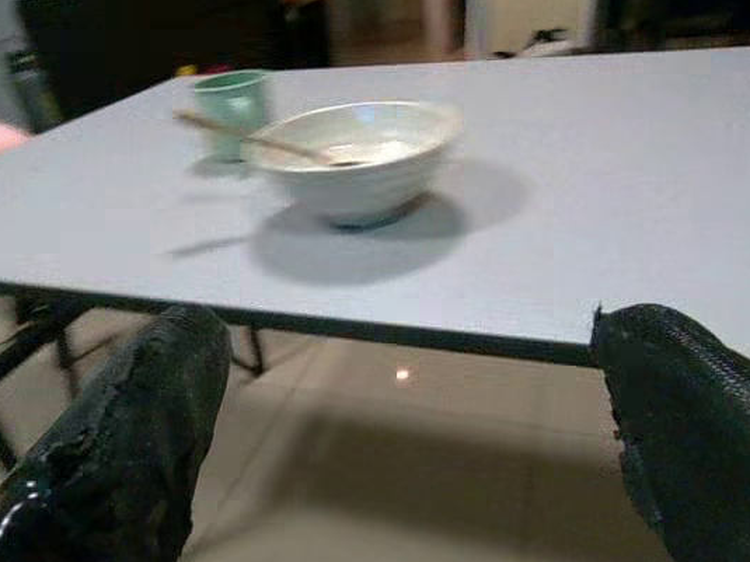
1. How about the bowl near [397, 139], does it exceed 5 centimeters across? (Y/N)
Y
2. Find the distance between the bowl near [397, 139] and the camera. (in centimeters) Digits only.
45.8
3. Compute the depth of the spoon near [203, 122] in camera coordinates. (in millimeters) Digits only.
450
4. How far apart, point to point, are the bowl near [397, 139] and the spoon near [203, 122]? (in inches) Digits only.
6.1
